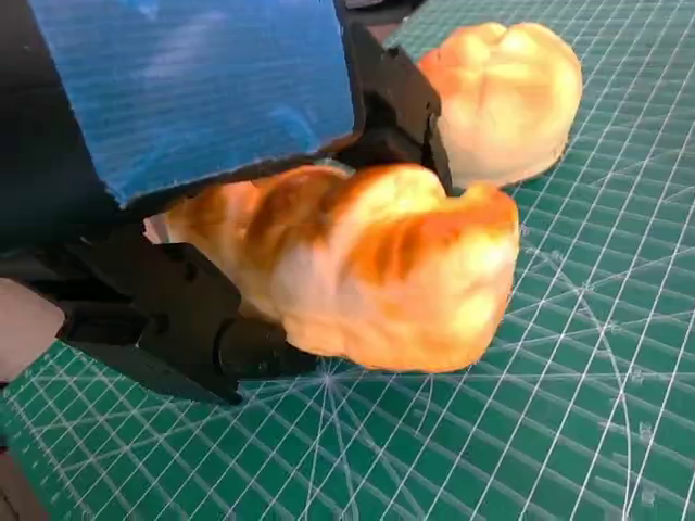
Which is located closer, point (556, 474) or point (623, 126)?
point (556, 474)

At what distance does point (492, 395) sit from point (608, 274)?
0.057 meters

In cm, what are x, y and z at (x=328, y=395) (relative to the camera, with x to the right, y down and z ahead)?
(-0.6, 4.3, 13.9)

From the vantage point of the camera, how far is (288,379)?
0.147m

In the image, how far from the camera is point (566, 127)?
160 mm

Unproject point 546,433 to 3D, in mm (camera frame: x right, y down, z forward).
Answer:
(54, 46, 114)

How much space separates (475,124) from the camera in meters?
0.155

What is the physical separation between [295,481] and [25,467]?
0.107 metres

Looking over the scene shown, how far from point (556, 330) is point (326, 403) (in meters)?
0.076

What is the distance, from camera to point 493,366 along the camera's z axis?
0.130 meters

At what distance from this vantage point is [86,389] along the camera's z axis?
16.9 centimetres

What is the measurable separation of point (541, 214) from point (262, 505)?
0.138 metres

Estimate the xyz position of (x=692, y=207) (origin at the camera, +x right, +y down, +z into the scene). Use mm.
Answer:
(119, -19, 145)

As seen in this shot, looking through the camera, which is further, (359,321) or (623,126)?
(623,126)

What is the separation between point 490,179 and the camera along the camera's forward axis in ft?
0.552

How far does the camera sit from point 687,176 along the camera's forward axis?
0.153 meters

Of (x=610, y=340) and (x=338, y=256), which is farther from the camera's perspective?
(x=610, y=340)

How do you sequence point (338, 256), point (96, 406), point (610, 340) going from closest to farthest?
point (338, 256) → point (610, 340) → point (96, 406)

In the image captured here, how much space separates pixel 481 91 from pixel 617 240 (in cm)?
7.0

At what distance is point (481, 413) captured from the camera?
122 millimetres

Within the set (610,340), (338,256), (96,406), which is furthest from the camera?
(96,406)

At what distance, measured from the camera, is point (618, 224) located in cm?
14.9

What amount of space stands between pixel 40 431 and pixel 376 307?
0.493ft
